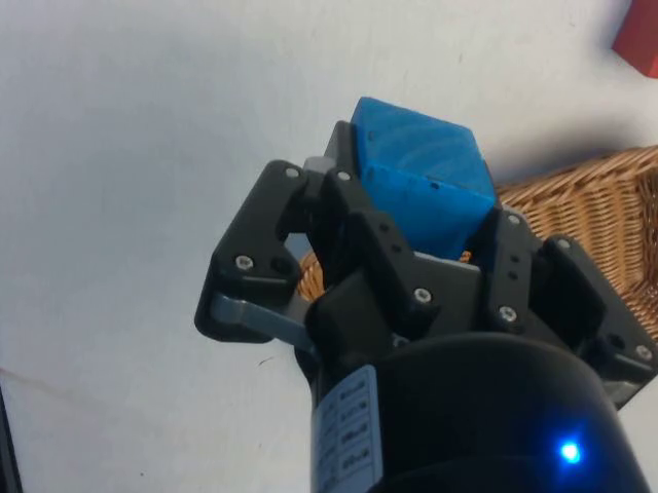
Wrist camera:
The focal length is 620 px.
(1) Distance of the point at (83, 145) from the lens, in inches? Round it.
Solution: 17 in
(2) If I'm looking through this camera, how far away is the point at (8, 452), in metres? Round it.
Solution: 0.61 m
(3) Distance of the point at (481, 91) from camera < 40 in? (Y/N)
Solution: Y
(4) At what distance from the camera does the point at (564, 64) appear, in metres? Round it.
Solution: 0.41 m
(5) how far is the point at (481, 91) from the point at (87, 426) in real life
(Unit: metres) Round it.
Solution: 0.47 m
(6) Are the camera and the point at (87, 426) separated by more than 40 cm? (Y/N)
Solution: Y
